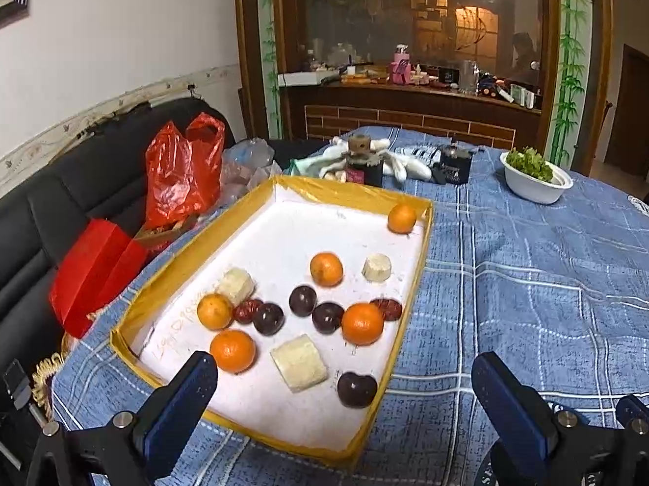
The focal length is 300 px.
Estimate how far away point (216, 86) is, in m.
1.401
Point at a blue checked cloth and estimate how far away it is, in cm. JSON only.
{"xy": [582, 290], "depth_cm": 27.9}
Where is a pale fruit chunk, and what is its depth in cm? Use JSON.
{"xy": [301, 368], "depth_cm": 19.9}
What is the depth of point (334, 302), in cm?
28.4
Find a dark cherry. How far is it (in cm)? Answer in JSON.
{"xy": [356, 390], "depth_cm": 19.5}
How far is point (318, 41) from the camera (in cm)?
124.9
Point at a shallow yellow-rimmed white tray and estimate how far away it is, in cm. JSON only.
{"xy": [288, 220], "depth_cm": 39.2}
